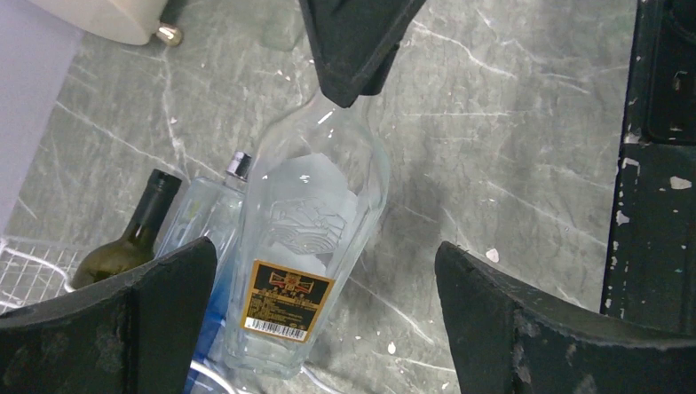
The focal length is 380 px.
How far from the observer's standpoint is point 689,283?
9.71 inches

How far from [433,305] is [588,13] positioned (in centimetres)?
26.9

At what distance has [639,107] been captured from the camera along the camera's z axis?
0.284m

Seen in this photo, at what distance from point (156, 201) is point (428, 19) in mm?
314

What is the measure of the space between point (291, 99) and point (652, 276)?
33.7 cm

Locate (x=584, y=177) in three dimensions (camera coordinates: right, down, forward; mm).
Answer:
(175, -15, 285)

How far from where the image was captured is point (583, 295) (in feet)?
0.871

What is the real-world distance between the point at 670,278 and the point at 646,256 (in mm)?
18

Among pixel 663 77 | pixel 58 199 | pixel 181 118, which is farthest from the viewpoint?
pixel 58 199

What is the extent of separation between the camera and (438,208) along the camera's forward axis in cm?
31.7

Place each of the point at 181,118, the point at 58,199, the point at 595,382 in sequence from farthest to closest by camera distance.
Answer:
the point at 58,199 → the point at 181,118 → the point at 595,382

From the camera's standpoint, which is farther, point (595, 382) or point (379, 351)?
point (379, 351)

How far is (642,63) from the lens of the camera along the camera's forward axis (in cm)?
29.1

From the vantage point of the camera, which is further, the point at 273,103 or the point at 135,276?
the point at 273,103

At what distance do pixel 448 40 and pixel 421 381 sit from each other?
0.964 feet

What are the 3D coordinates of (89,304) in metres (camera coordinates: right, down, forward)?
(-0.056, 0.023, 0.080)

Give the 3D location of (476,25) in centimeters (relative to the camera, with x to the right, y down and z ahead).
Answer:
(11.6, -15.6, 35.0)

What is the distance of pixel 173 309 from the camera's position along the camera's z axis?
0.110m

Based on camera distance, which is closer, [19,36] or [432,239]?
[432,239]

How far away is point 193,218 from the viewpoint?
403 mm

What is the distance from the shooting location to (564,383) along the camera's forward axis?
2.55 inches

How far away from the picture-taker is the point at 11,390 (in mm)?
57

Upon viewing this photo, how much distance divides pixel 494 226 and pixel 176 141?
36.1cm
